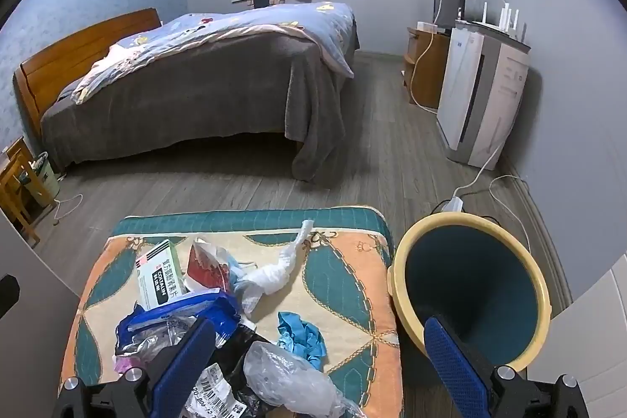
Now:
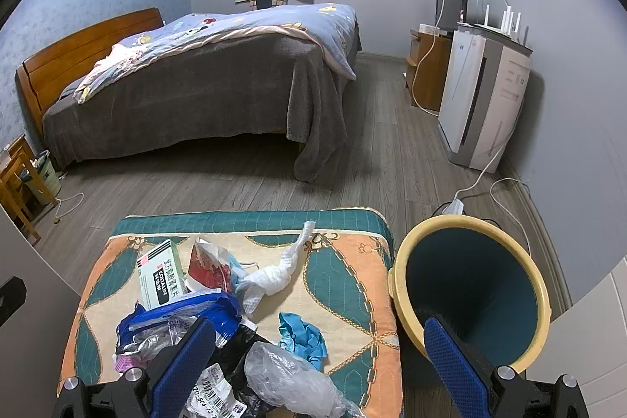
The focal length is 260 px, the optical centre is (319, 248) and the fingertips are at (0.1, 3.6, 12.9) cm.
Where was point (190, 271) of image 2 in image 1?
[189, 271]
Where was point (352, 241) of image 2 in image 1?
[351, 239]
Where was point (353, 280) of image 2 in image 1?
[352, 279]
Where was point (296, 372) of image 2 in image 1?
[295, 372]
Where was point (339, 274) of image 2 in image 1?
[338, 272]
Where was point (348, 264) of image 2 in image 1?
[347, 263]
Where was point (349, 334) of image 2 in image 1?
[348, 333]
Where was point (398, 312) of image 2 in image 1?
[398, 311]
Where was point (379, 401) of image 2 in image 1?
[379, 400]
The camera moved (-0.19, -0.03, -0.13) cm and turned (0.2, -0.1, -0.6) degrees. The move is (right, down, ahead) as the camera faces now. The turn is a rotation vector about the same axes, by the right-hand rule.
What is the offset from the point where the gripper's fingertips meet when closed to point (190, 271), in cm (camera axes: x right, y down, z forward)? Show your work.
Match in image 1: (189, 271)
Lens distortion: too large to triangulate
Estimated depth ~ 32.7 cm
Right of the camera ~ -17.8 cm
Down from the camera ~ 3.1 cm
From the fingertips = (right, down, depth) - fingertips = (-17.8, 3.1, 32.7) - (0.1, 3.6, 12.9) = (-17.9, -0.5, 19.8) cm
Between the fingers? no
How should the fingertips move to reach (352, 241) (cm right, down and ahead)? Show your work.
Match in image 1: (351, 239)
Lens distortion: small
Corrected for the turn = (351, 239) rotated by (-0.2, 0.1, 0.6) degrees = (352, 240)
Disparity in y = 240 - 241 = -1 px, too small to triangulate
Estimated depth ~ 37.0 cm
Right of the camera = (x - centre x) * depth / focal length = (352 - 319) * 37.0 / 260 = 4.7 cm
Down from the camera = (y - centre y) * depth / focal length = (241 - 248) * 37.0 / 260 = -1.0 cm
From the fingertips = (right, down, depth) - fingertips = (4.7, -1.0, 37.0) - (0.1, 3.6, 12.9) = (4.6, -4.6, 24.1) cm
Between the fingers? no
